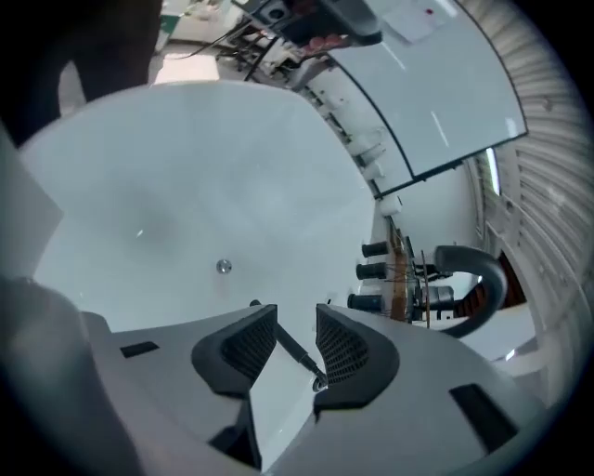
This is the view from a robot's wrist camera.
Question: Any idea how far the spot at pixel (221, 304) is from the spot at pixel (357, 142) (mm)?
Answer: 3777 mm

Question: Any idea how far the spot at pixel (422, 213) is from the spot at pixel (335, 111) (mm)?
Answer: 3702 mm

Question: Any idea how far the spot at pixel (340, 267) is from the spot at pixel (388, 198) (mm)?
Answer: 3922 mm

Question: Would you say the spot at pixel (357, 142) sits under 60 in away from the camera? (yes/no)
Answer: No

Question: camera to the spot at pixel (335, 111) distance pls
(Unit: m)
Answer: 2.856 m

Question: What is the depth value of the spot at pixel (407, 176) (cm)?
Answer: 309.5 cm

